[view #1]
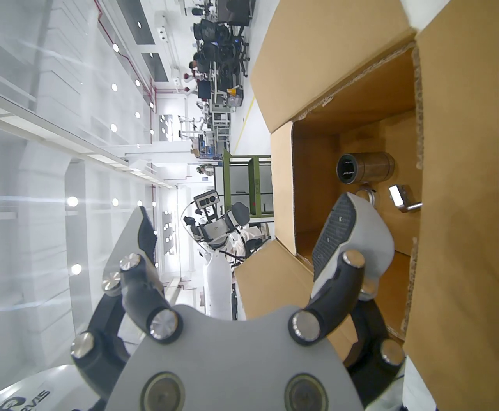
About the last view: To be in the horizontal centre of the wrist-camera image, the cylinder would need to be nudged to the left.
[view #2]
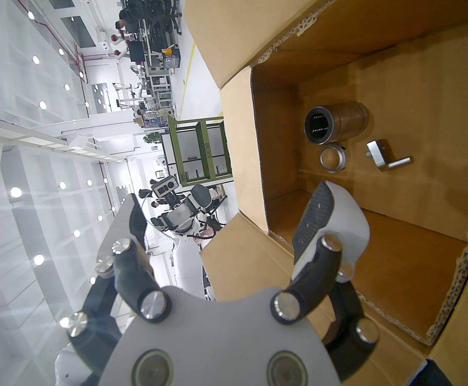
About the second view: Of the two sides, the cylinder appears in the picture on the right.
